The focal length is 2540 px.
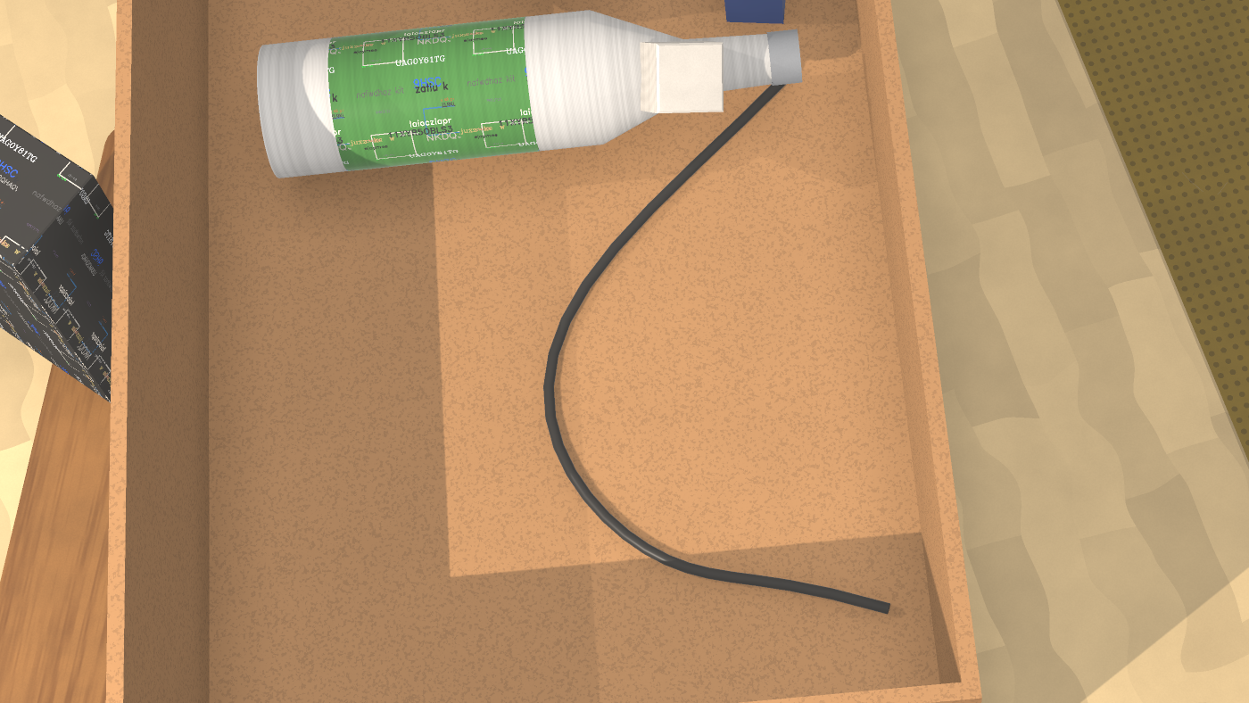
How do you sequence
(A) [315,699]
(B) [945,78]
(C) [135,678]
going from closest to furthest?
(C) [135,678], (A) [315,699], (B) [945,78]

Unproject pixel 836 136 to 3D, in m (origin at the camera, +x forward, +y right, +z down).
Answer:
(1.447, 0.121, -0.122)

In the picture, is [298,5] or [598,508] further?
[298,5]

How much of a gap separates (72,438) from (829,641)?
1.434 feet

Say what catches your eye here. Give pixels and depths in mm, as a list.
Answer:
- bottle (474, 89): 1399 mm

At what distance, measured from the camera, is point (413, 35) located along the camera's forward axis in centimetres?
141.8

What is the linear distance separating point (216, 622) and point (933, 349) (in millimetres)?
424

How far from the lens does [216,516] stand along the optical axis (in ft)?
4.550

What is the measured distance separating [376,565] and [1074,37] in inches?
47.64

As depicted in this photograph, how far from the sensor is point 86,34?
5.007ft

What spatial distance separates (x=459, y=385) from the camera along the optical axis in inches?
55.33

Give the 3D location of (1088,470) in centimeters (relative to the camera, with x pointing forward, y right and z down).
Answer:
(135.7, 24.8, 6.4)

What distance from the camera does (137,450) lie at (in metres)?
1.246

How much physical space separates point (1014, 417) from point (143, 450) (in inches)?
18.29

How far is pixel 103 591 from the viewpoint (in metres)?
1.378

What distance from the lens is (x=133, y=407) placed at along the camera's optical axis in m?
1.246

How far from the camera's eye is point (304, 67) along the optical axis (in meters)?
1.409

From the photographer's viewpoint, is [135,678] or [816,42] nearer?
[135,678]
